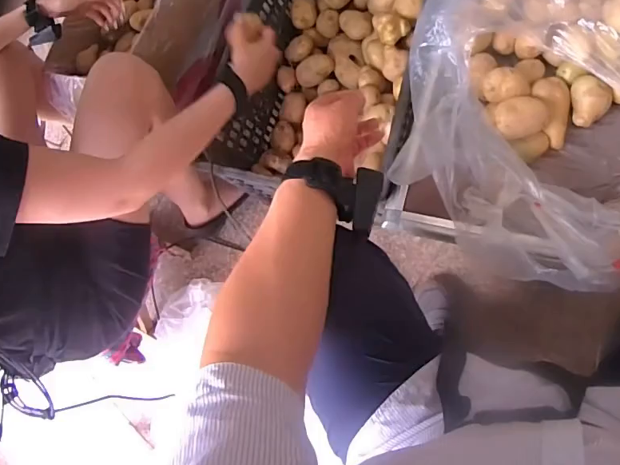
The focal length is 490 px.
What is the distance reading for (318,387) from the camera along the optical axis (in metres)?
0.51

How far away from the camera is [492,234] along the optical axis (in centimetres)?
56.9

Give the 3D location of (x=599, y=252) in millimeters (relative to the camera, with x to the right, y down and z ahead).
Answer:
(347, 32, 525)

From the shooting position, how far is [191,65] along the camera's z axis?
0.91 meters

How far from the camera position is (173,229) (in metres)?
1.11

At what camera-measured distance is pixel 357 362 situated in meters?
0.48

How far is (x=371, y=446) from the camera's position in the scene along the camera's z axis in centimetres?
49.2

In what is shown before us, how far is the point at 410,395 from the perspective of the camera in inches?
19.58

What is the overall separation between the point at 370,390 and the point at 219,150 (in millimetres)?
519

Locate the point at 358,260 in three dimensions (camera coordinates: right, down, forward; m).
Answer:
(0.049, 0.029, 0.506)

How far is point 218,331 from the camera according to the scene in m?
0.40

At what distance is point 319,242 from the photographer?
465 mm

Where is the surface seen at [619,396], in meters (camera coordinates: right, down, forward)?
(0.300, 0.186, 0.419)

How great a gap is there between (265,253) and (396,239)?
1.835 ft
